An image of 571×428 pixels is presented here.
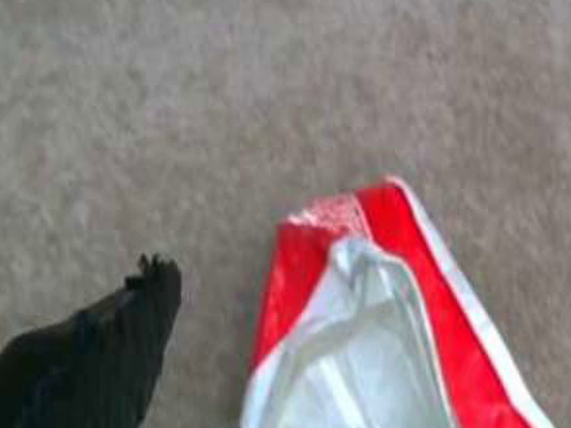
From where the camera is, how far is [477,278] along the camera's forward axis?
0.791 ft

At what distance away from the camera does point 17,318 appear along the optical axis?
0.669ft

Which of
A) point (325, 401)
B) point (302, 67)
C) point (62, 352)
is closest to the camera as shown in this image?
point (62, 352)

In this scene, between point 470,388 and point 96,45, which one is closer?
point 470,388

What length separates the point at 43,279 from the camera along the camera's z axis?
21.1cm

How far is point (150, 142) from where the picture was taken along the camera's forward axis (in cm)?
24.1

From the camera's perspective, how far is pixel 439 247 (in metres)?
0.229

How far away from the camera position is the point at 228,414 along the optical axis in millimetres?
201

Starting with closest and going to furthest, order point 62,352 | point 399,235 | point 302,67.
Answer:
point 62,352 < point 399,235 < point 302,67

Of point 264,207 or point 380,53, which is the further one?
point 380,53

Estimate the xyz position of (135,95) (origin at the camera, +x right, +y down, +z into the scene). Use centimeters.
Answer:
(-5.3, -3.2, 24.8)

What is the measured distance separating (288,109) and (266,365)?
0.324 ft

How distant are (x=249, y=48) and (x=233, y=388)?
0.113 m

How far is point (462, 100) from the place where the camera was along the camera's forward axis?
0.282 m

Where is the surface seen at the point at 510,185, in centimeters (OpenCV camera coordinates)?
(9.8, -1.0, 26.6)

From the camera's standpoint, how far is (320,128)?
0.258m

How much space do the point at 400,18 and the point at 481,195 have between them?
0.078 meters

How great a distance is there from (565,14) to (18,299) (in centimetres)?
27.7

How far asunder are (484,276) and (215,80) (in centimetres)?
12.0

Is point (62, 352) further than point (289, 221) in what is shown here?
No

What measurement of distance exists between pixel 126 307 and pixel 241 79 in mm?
165

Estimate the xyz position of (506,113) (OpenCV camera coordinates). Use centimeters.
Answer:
(10.3, -3.6, 28.5)

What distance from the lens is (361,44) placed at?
0.933 ft
